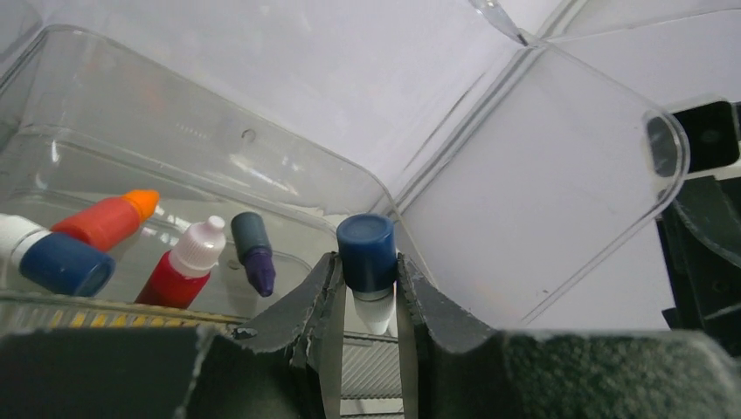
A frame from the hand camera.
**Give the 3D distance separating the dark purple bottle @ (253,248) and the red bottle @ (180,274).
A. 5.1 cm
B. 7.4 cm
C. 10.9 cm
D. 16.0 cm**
B. 7.4 cm

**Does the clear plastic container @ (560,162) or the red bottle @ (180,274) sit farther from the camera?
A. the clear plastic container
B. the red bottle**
A. the clear plastic container

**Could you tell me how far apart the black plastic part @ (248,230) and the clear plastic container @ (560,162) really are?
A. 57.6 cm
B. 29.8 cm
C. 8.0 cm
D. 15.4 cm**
A. 57.6 cm

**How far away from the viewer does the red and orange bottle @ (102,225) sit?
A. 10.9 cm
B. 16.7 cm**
B. 16.7 cm

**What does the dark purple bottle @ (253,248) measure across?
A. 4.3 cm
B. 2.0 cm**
B. 2.0 cm

